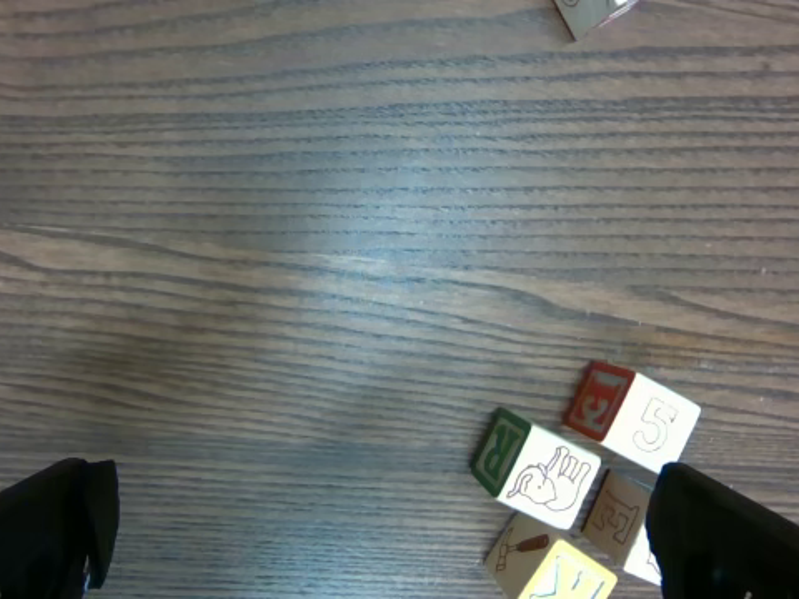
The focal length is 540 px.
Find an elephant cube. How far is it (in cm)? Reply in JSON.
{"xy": [533, 468], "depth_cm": 18.9}
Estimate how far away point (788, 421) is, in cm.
23.8
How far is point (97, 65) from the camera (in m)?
0.19
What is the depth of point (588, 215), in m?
0.22
